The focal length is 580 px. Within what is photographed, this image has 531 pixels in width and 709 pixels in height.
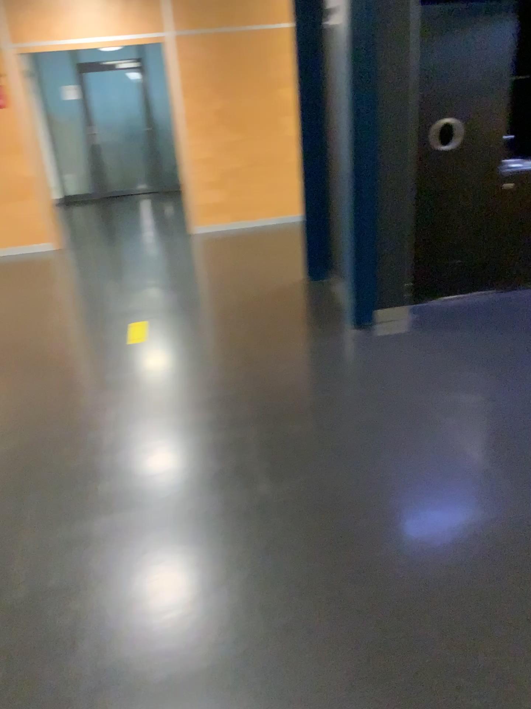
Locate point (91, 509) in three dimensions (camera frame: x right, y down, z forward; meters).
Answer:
(-0.68, 0.64, 2.30)

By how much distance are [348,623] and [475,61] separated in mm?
3359

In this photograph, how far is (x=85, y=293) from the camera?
4902 mm

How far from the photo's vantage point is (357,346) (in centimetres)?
351

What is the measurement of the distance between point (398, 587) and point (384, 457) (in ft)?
2.32

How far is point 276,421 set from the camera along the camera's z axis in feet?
9.21

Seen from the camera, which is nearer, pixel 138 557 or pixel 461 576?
pixel 461 576

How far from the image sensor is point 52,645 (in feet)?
5.68

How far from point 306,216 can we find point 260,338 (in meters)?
1.27

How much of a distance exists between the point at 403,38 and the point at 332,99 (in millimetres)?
589

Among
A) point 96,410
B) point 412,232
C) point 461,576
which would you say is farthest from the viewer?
point 412,232

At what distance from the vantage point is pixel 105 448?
106 inches

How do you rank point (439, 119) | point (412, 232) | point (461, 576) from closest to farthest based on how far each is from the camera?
point (461, 576) → point (439, 119) → point (412, 232)

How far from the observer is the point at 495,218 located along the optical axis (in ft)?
13.2

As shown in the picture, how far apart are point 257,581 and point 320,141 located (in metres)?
3.12

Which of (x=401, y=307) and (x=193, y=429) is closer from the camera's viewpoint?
(x=193, y=429)

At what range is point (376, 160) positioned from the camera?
140 inches

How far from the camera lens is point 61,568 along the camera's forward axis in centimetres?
202

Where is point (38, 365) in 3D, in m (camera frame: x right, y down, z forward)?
(-1.40, 0.12, 3.62)

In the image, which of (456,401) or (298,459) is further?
(456,401)

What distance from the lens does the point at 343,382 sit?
3109 millimetres

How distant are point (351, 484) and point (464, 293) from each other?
236 centimetres

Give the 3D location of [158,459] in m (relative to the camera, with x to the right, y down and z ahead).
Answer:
(-0.47, 0.50, 2.58)
